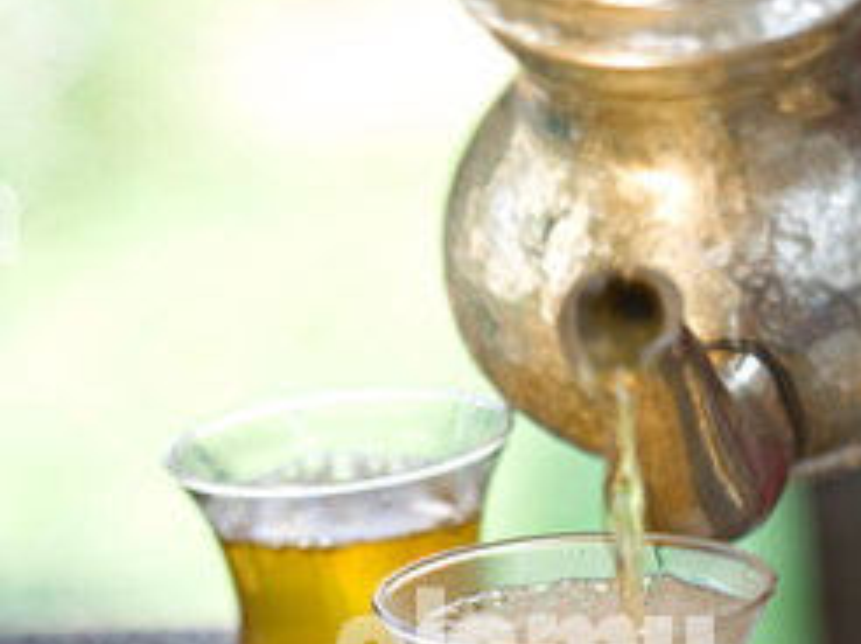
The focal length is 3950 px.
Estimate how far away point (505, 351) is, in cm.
59.2
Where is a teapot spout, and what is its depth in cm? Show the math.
Pixel: (687, 404)
Edge pixels: (589, 274), (768, 516)
Size in the image = sqrt((768 - 589)^2 + (516 - 274)^2) = 301 px
Physical size: about 4.1 cm
Distance = focal length * physical size / size in the image = 3950 * 4.1 / 301 = 53.8 cm
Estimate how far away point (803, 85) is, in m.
0.57
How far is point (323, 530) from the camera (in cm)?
65.7
